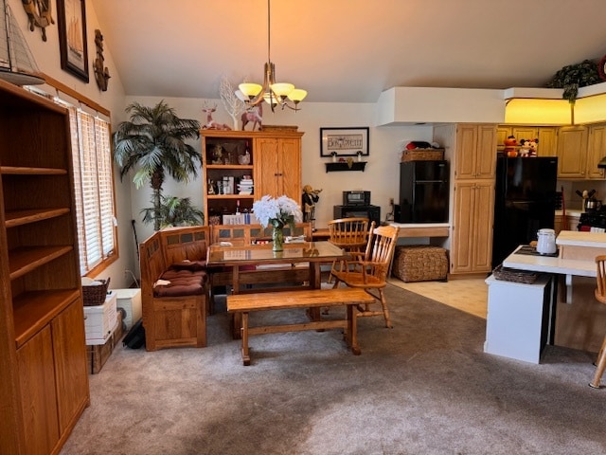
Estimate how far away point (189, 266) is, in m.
4.434
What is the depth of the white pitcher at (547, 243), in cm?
366.4
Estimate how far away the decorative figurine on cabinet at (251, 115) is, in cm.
545.3
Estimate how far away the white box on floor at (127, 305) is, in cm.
401.2
